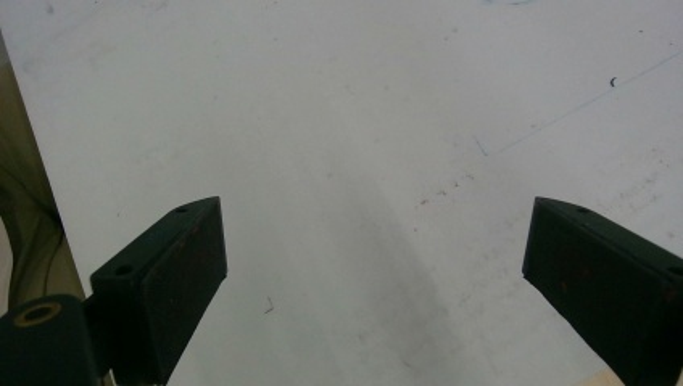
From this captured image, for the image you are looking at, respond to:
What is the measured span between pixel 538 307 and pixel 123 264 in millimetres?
193

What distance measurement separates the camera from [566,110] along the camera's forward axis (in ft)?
0.66

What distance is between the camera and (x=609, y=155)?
194 mm

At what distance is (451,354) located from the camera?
7.26 inches

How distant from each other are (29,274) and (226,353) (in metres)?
0.27

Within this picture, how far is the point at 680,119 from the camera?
0.19 metres

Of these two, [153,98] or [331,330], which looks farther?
[153,98]

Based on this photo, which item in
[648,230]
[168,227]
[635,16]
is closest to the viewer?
[168,227]

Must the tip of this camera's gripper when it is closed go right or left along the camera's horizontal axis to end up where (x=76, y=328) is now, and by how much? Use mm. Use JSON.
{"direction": "left", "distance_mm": 51}

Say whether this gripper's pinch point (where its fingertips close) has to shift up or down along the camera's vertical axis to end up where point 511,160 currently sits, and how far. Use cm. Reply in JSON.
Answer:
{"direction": "up", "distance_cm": 2.5}

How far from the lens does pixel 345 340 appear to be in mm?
192

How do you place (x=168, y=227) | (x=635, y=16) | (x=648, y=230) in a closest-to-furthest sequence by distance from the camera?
(x=168, y=227), (x=648, y=230), (x=635, y=16)

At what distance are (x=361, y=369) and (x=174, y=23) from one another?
0.837 feet

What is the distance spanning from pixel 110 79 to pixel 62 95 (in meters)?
0.04

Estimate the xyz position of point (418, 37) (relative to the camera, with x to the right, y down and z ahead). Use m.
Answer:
(0.049, -0.098, 0.221)

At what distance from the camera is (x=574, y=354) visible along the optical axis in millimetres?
178

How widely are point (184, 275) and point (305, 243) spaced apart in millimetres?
130

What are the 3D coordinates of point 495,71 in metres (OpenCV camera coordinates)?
(0.093, -0.073, 0.211)

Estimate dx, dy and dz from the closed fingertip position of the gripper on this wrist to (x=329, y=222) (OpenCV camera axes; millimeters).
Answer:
(-16, 11, 92)

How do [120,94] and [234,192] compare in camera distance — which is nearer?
[234,192]

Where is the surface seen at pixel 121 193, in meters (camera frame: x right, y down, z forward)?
(-0.141, 0.001, 0.224)

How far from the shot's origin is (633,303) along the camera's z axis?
0.217ft

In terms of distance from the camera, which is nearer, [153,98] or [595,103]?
[595,103]

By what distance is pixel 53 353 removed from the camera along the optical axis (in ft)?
0.17

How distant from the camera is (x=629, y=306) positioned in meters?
0.07

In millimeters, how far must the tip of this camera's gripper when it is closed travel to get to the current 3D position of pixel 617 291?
65

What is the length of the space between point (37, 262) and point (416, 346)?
0.37m
